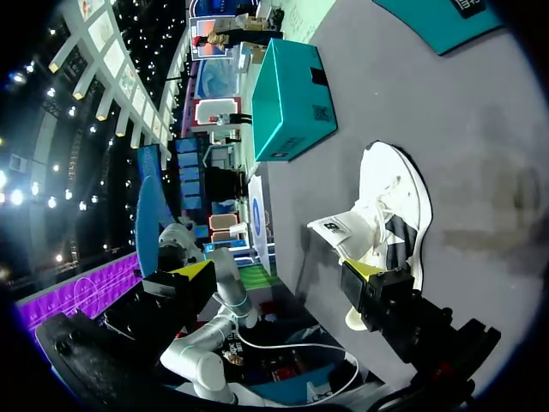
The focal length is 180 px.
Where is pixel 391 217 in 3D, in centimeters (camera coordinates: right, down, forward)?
(15.0, 2.7, 20.6)

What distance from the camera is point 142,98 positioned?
5.11m

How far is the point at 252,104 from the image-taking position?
69.2 centimetres

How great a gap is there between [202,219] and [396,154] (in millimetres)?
7558

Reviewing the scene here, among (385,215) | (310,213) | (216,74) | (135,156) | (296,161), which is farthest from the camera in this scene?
(216,74)

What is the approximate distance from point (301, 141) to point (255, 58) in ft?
14.60

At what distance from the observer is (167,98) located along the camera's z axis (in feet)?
20.09

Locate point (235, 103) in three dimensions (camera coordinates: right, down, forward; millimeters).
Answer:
(-1801, -3940, 6774)

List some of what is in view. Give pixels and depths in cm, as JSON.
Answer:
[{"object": "shoe", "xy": [388, 219], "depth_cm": 20.6}]

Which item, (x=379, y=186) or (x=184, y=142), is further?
(x=184, y=142)

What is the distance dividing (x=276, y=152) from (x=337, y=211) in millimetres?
276

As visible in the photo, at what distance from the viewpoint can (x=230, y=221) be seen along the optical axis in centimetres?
709.5

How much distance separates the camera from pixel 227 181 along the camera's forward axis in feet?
21.91

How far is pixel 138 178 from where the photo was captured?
5.63m

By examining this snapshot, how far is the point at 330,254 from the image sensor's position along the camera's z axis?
479mm

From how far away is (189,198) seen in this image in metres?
6.69

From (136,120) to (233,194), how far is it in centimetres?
510.5

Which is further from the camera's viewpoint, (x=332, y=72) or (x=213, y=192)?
(x=213, y=192)
